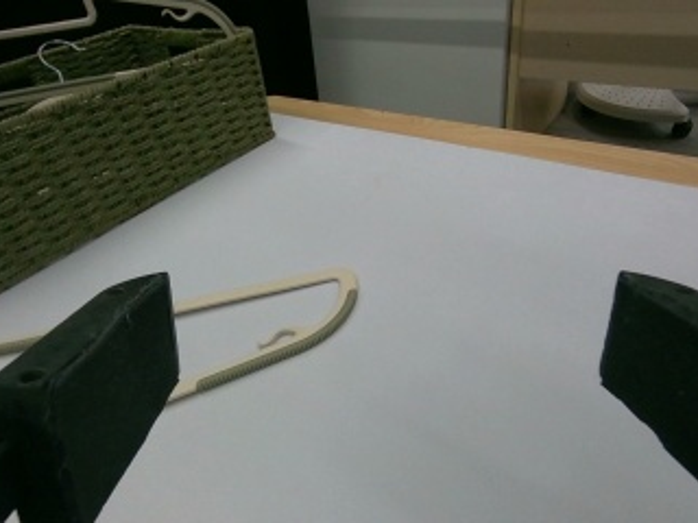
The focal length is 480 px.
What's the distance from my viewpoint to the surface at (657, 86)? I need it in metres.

1.248

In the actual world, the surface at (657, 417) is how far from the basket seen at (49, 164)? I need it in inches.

17.4

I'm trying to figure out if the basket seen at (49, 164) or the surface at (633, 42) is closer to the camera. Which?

basket seen at (49, 164)

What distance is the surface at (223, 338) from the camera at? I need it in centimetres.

31.2

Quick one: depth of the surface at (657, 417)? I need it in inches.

3.2

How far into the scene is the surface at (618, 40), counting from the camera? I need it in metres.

1.245

